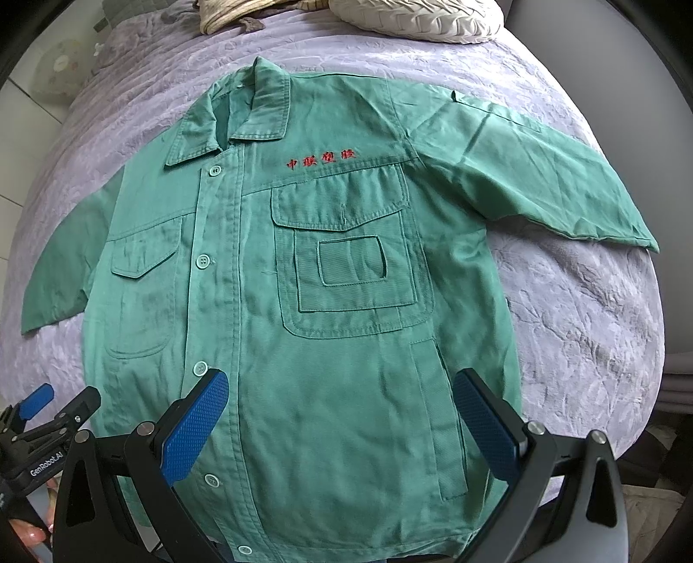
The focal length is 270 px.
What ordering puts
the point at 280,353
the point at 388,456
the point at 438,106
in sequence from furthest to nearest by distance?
the point at 438,106
the point at 280,353
the point at 388,456

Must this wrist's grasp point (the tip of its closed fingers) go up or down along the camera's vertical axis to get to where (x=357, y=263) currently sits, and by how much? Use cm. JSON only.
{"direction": "up", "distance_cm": 6.5}

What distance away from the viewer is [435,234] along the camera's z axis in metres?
0.235

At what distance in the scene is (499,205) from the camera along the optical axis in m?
0.220

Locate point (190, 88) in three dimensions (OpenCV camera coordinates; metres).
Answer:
(-0.281, -0.384, 0.328)

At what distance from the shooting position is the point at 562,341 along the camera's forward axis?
195 mm

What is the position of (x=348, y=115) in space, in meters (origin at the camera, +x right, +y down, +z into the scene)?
(0.007, -0.214, 0.270)

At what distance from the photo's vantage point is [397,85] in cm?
27.2

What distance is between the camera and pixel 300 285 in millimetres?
234

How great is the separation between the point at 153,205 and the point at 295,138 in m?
0.202

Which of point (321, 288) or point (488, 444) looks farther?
point (321, 288)

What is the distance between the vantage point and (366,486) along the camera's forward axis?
169 mm

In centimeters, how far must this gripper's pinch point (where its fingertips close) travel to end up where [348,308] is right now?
9.9

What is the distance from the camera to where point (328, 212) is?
0.251 metres

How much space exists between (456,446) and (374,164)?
27.1 centimetres

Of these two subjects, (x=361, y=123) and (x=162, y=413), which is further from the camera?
(x=361, y=123)

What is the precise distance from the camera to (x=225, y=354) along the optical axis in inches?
8.57

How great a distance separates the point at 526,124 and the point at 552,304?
0.246 metres

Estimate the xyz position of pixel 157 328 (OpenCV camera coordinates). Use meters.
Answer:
(-0.196, 0.035, 0.237)

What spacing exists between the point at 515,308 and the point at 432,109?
0.250 metres

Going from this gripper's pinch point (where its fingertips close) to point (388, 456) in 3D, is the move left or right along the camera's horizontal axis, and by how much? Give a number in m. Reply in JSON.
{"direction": "right", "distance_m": 0.034}

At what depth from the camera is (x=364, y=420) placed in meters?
0.187

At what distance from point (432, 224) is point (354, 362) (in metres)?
0.143

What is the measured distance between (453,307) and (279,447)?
18.1cm

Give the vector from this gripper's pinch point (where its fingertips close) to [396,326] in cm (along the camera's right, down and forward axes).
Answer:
(4.3, -1.1, 8.8)

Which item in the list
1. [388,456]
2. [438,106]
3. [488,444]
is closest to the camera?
[488,444]

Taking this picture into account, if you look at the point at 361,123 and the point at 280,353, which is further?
the point at 361,123
